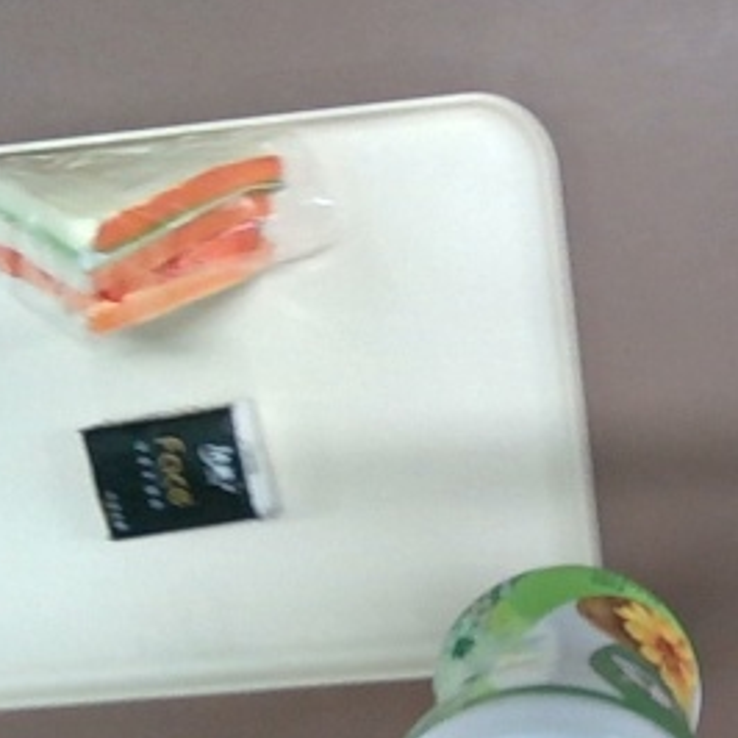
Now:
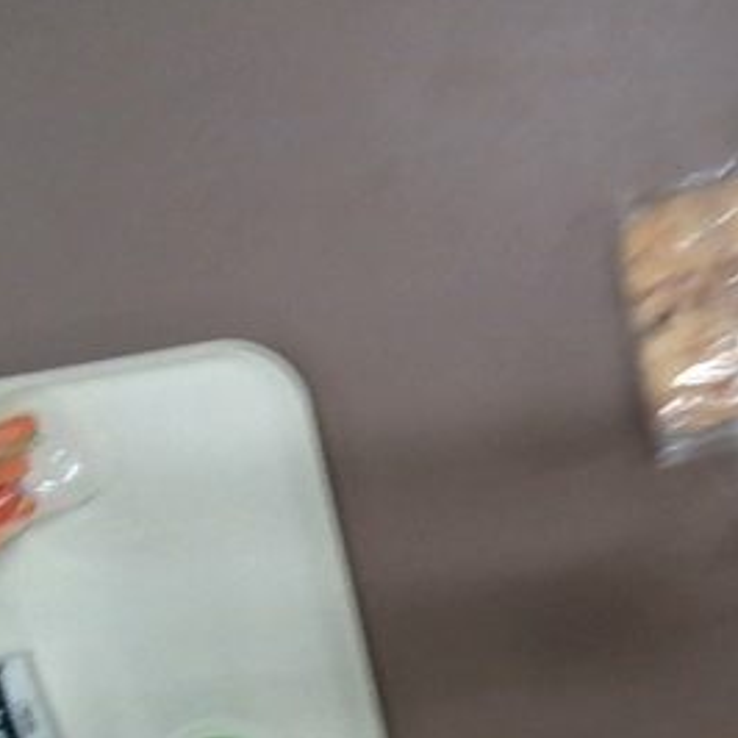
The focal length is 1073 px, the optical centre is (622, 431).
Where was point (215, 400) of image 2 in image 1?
[459, 156]
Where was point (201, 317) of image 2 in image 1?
[453, 70]
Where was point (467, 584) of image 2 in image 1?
[688, 363]
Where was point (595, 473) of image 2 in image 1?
out of view
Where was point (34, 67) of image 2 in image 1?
out of view
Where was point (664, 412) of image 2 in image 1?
out of view
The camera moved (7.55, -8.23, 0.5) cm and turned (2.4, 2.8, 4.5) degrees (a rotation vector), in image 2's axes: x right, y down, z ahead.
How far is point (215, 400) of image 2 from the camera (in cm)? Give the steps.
In image 1: (459, 156)
Lens distortion: small
Corrected for the turn = (459, 156) rotated by (-2.4, -2.8, -4.5) degrees = (387, 217)
Disparity in y = 217 - 400 = -183 px
Pixels from centre = 217 - 431 = -214 px
Depth = (focal length · move down - pixels from centre · move ahead) / disparity = (1073 · (-8.23) - (-214) · 0.5) / (-183) = (-8830.79 - (-107)) / (-183) = -8723.79 / (-183) = 47.7 cm
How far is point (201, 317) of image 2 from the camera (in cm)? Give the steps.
In image 1: (453, 70)
Lens distortion: small
Corrected for the turn = (453, 70) rotated by (-2.4, -2.8, -4.5) degrees = (375, 132)
Disparity in y = 132 - 317 = -185 px
Pixels from centre = 132 - 431 = -299 px
Depth = (focal length · move down - pixels from centre · move ahead) / disparity = (1073 · (-8.23) - (-299) · 0.5) / (-185) = (-8830.79 - (-149.5)) / (-185) = -8681.29 / (-185) = 46.9 cm
